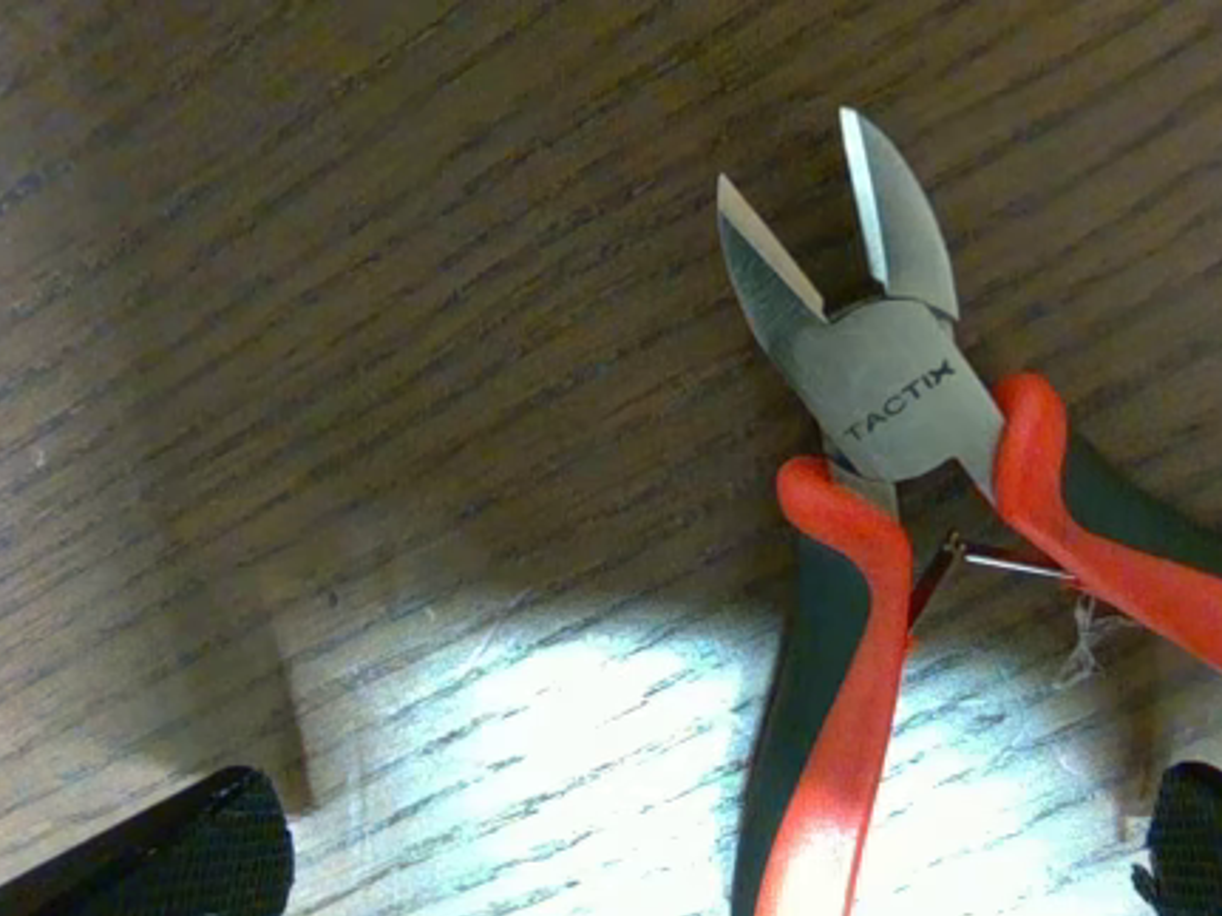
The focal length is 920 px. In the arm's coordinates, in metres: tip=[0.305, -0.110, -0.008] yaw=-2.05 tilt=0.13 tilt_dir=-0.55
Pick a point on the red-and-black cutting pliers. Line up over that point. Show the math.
Red-and-black cutting pliers: pixel (869, 358)
Where the gripper would land: (698, 807)
Offset right in the image ≈ 0.013 m
Offset up in the image ≈ 0.051 m
Image right, in the arm's axes = (cos(yaw), sin(yaw)) = (cos(-2.05), sin(-2.05)) = (-0.461, -0.887)
Image up, in the arm's axes = (-sin(yaw), cos(yaw)) = (0.887, -0.461)
Move = offset right × image right + offset up × image up = 0.013 × (-0.461, -0.887) + 0.051 × (0.887, -0.461) = (0.039, -0.035) m
Goal = tip + move = (0.305, -0.110) + (0.039, -0.035) = (0.344, -0.145) m
Length of the move = √(0.039² + (-0.035)²) = 0.052 m
Lined up to begin with (within 0.02 m)? 0.052 ≥ 0.02, so no
